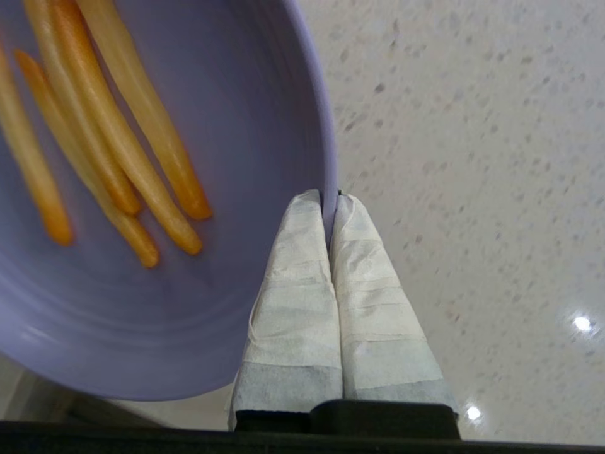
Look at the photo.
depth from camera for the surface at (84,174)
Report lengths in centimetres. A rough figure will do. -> 17 cm
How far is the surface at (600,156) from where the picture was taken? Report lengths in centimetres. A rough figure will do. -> 17 cm
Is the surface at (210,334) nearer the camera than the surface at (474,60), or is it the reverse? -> The surface at (474,60)
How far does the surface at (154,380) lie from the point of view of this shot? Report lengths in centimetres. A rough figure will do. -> 18 cm
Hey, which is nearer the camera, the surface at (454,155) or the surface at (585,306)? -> The surface at (454,155)
